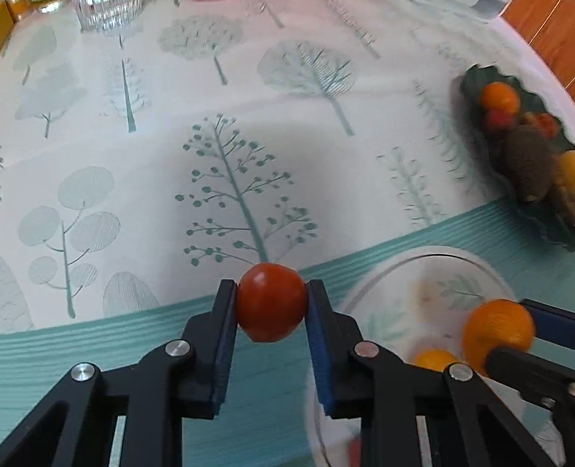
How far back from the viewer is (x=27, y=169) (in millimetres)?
180

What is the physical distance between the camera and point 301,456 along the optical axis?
0.506 ft

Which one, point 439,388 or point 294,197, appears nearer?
point 439,388

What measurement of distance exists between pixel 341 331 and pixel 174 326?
11.4 cm

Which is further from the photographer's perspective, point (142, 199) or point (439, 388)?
point (142, 199)

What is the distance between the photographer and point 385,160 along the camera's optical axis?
238mm

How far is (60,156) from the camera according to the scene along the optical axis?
0.189 metres

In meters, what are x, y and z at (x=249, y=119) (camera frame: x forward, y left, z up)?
(0.228, 0.028, 0.086)

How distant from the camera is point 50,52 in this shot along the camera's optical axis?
22.4 centimetres

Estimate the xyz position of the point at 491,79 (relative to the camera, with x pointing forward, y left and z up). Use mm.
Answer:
(294, -257, 183)

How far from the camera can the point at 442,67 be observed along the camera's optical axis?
0.309m

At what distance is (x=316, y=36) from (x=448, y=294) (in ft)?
0.907

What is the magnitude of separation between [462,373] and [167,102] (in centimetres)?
25.2

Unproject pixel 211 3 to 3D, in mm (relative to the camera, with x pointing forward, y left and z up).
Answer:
(282, 84, 263)

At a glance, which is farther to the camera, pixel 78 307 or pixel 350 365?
pixel 78 307

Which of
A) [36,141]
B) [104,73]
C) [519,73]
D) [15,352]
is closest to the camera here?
[15,352]

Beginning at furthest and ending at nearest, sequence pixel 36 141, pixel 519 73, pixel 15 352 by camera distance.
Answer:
pixel 519 73 → pixel 36 141 → pixel 15 352

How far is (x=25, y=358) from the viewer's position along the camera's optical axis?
138 millimetres

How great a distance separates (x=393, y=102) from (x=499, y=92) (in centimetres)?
12.9

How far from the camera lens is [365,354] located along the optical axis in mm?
80

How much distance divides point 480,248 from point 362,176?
0.391 feet

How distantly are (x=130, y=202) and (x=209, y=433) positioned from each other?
6.06 inches

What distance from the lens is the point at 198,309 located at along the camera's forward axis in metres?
0.176
